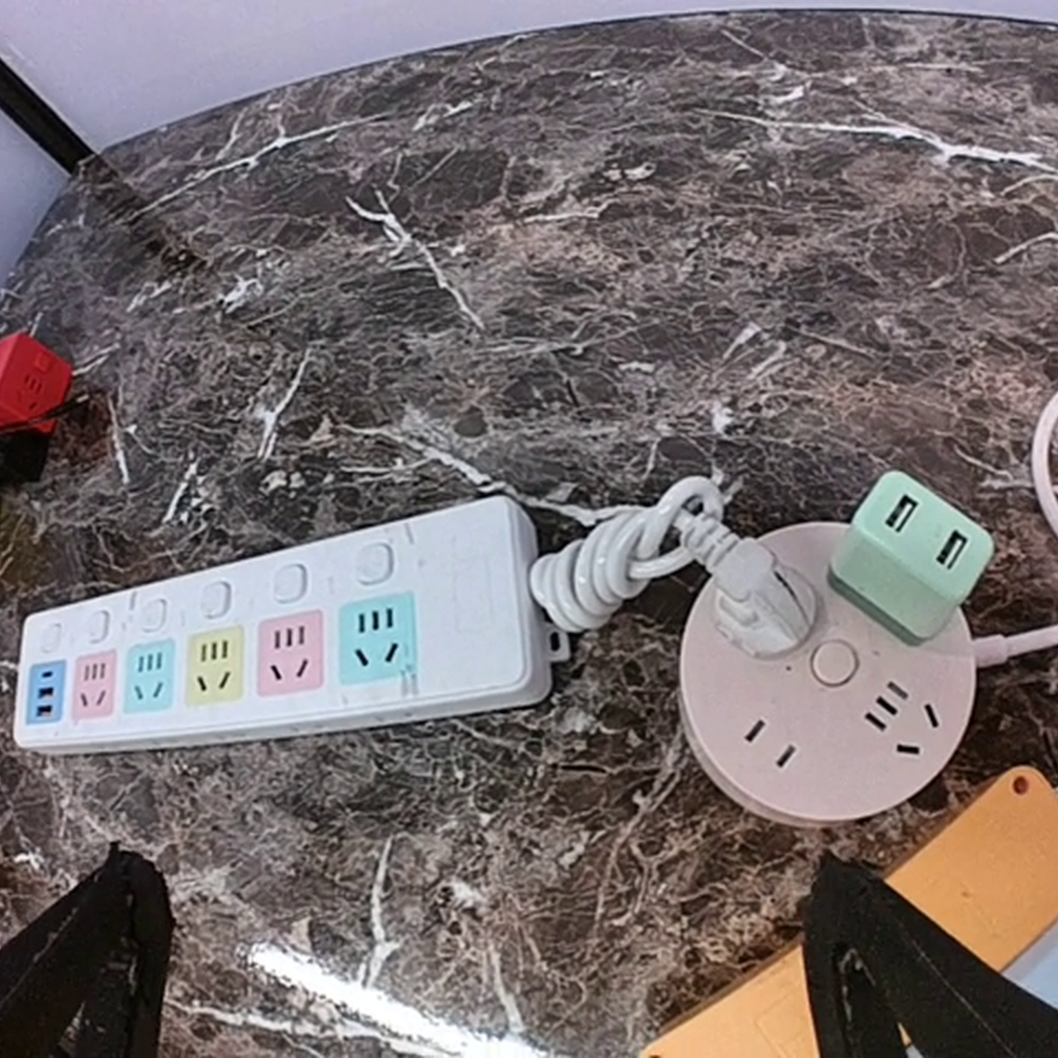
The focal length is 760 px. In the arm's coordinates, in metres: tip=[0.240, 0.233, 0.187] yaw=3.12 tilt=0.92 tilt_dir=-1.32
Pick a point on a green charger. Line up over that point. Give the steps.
Green charger: pixel (911, 556)
Where the gripper would land: (673, 870)
Offset right in the image ≈ 0.083 m
Offset up in the image ≈ 0.079 m
Image right, in the arm's axes = (cos(yaw), sin(yaw)) = (cos(3.12), sin(3.12)) = (-1.000, 0.022)
Image up, in the arm's axes = (-sin(yaw), cos(yaw)) = (-0.022, -1.000)
Move = offset right × image right + offset up × image up = 0.083 × (-1.000, 0.022) + 0.079 × (-0.022, -1.000) = (-0.085, -0.077) m
New position = tip + move = (0.240, 0.233) + (-0.085, -0.077) = (0.155, 0.156) m
Length of the move = √((-0.085)² + (-0.077)²) = 0.115 m
Already lined up (within 0.02 m)? 0.115 ≥ 0.02, so no
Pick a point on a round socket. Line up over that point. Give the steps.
Round socket: pixel (827, 732)
Where the gripper would land: (673, 870)
Offset right in the image ≈ 0.056 m
Offset up in the image ≈ 0.039 m
Image right, in the arm's axes = (cos(yaw), sin(yaw)) = (cos(3.12), sin(3.12)) = (-1.000, 0.022)
Image up, in the arm's axes = (-sin(yaw), cos(yaw)) = (-0.022, -1.000)
Move = offset right × image right + offset up × image up = 0.056 × (-1.000, 0.022) + 0.039 × (-0.022, -1.000) = (-0.057, -0.038) m
New position = tip + move = (0.240, 0.233) + (-0.057, -0.038) = (0.183, 0.195) m
Length of the move = √((-0.057)² + (-0.038)²) = 0.069 m
Already lined up (within 0.02 m)? 0.069 ≥ 0.02, so no
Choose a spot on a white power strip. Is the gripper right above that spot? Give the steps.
White power strip: pixel (397, 622)
Where the gripper would land: (673, 870)
Offset right in the image ≈ -0.094 m
Offset up in the image ≈ 0.096 m
Image right, in the arm's axes = (cos(yaw), sin(yaw)) = (cos(3.12), sin(3.12)) = (-1.000, 0.022)
Image up, in the arm's axes = (-sin(yaw), cos(yaw)) = (-0.022, -1.000)
Move = offset right × image right + offset up × image up = -0.094 × (-1.000, 0.022) + 0.096 × (-0.022, -1.000) = (0.092, -0.098) m
New position = tip + move = (0.240, 0.233) + (0.092, -0.098) = (0.332, 0.135) m
Length of the move = √(0.092² + (-0.098)²) = 0.134 m
Lined up (within 0.02 m)? 0.134 ≥ 0.02, so no
